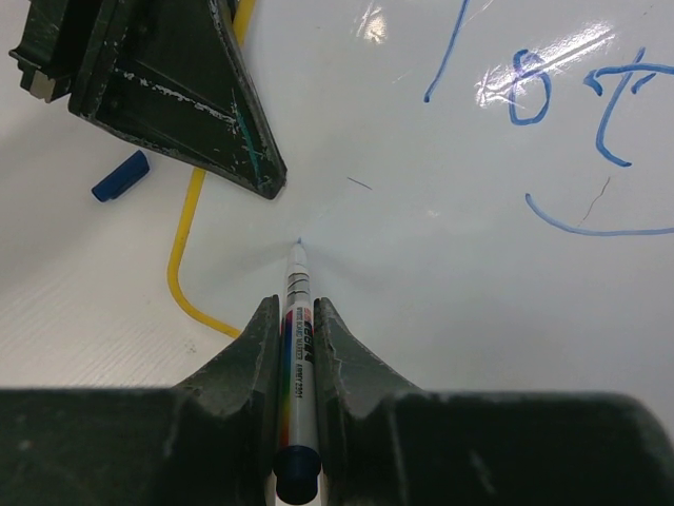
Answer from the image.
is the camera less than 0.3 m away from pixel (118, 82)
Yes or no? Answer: yes
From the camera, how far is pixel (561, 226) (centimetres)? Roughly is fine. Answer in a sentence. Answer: Pixel (561, 226) has a depth from the camera of 20 cm.
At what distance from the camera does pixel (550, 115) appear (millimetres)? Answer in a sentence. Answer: The distance between the lens and pixel (550, 115) is 182 mm.
